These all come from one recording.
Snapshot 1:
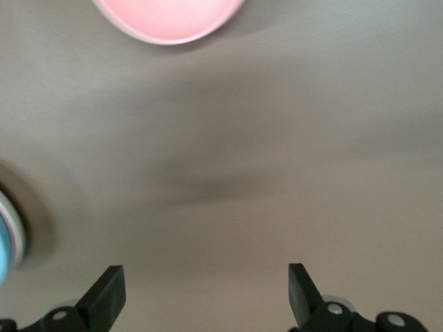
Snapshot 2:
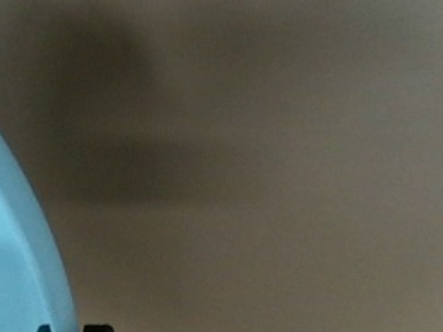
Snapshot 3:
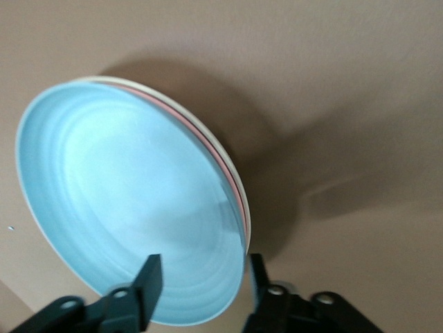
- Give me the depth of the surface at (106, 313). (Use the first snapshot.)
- 13 cm.
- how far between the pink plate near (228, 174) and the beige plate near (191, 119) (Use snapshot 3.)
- 4 cm.
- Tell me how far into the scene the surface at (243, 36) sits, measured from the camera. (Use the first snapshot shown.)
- 26 cm.
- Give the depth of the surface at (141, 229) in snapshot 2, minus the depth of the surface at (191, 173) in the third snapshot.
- 12 cm.
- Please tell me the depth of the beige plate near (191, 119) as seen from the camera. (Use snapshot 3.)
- 16 cm.
